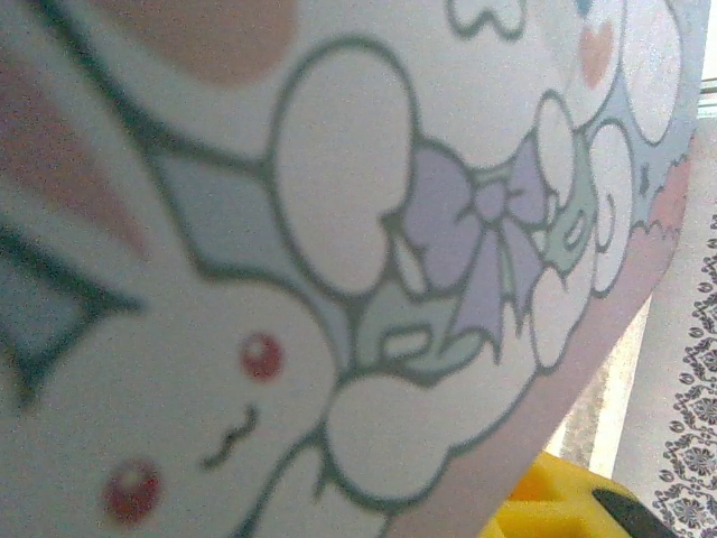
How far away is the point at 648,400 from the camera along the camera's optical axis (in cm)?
55.4

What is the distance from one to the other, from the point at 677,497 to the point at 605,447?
0.535ft

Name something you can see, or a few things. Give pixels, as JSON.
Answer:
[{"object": "cartoon tin", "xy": [337, 281]}]

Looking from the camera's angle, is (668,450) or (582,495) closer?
(582,495)

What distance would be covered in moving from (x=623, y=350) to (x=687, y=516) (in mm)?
236

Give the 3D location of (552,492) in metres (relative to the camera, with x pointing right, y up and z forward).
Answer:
(0.028, -0.030, 0.060)

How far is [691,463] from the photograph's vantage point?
51.2cm

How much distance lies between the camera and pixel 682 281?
1.863 feet

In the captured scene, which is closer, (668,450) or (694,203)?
(668,450)

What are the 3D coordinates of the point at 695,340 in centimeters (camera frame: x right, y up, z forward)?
(42.9, -8.4, 54.3)

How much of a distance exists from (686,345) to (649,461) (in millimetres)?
151

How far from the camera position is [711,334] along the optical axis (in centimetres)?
53.5

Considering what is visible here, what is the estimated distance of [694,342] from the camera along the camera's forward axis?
1.783 feet

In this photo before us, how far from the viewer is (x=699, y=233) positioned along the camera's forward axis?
0.572m

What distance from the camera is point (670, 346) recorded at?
0.556 meters

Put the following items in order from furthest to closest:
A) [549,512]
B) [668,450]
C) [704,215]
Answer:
[704,215] > [668,450] > [549,512]

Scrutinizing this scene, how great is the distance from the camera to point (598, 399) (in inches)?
15.40

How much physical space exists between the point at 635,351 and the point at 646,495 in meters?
0.190
